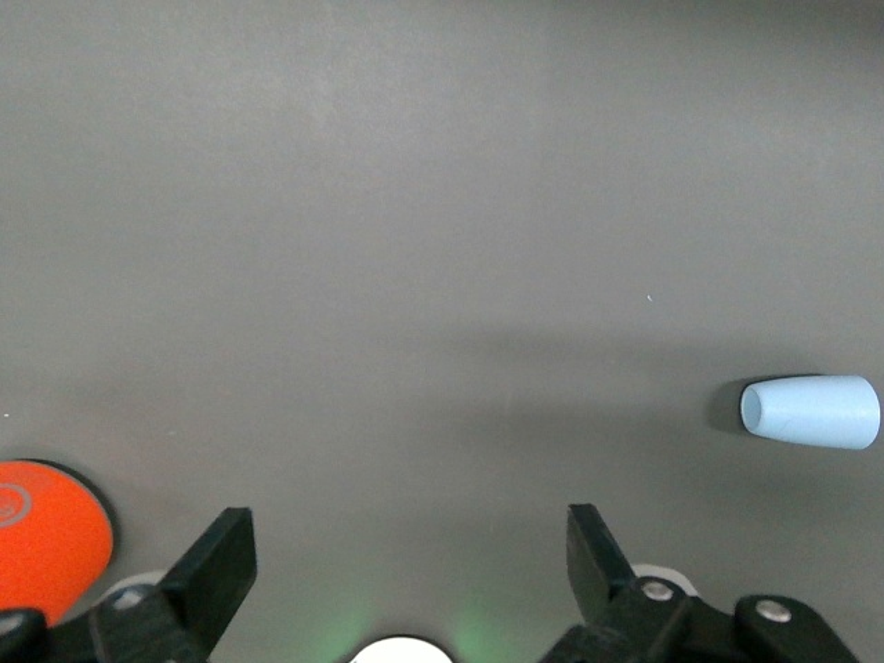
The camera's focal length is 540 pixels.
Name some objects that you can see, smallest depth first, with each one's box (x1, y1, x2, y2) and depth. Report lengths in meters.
1. light blue cup: [740, 376, 880, 449]; 0.532 m
2. orange round object: [0, 460, 113, 626]; 0.571 m

